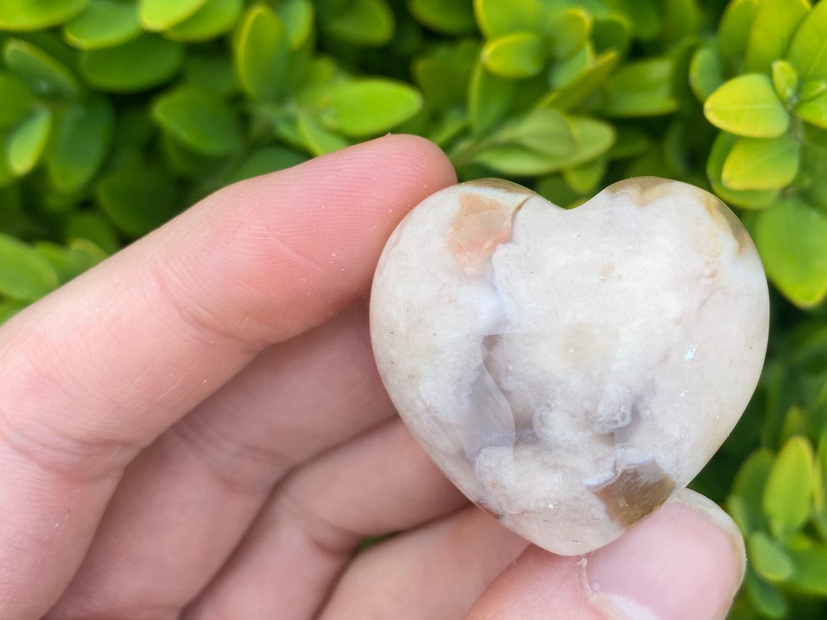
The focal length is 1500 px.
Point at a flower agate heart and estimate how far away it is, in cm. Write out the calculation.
Location: (570, 346)
Edges: (375, 352), (765, 343)
Size in the image = sqrt((765 - 375)^2 + (352 - 343)^2) = 390 px
True size: about 4.7 cm
Depth = focal length * true size / size in the image = 1500 * 4.7 / 390 = 18.1 cm
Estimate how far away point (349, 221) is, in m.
0.19
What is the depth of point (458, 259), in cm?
18.0
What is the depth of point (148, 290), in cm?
20.1
